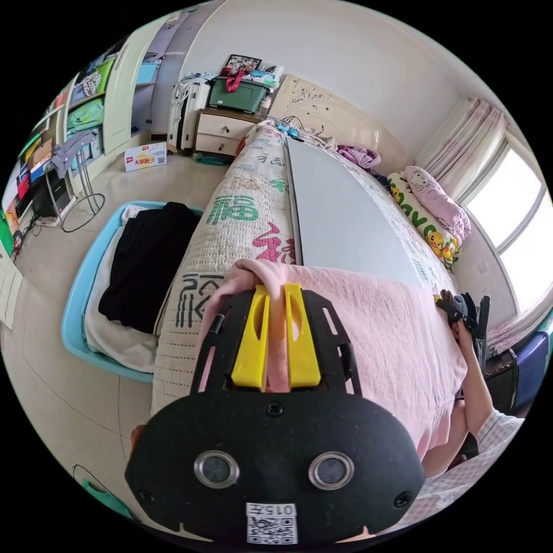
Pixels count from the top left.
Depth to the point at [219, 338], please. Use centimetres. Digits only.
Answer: 7.7
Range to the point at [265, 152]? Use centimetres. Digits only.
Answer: 60.5
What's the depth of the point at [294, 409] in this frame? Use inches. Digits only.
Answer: 1.8
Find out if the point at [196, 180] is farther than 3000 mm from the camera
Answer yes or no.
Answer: No
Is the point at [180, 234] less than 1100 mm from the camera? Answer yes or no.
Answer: Yes
